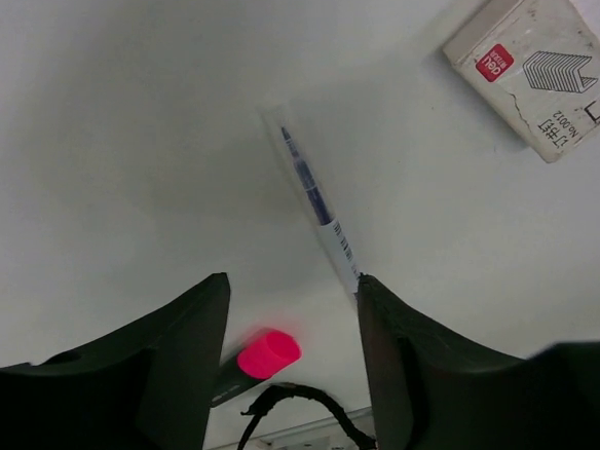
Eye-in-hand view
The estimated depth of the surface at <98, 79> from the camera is 137 mm.
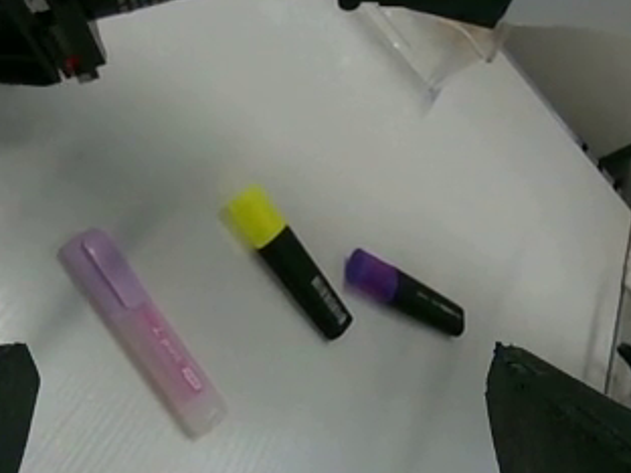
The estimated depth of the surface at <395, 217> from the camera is 574 mm.
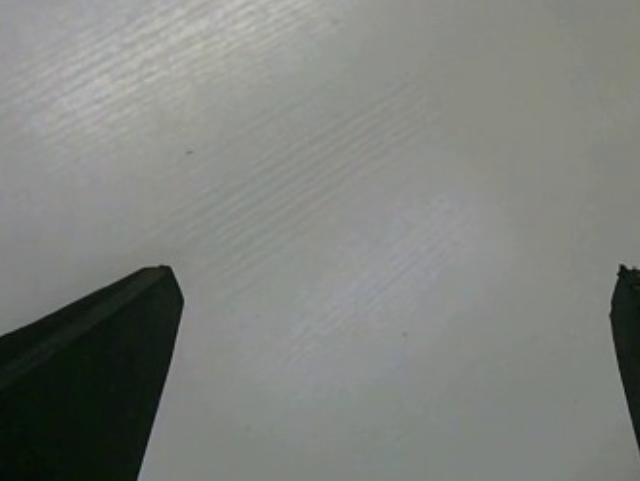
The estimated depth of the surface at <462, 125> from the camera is 387 mm.
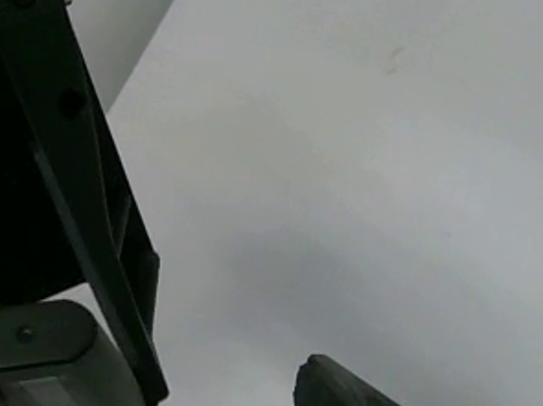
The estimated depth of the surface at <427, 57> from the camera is 605 mm.
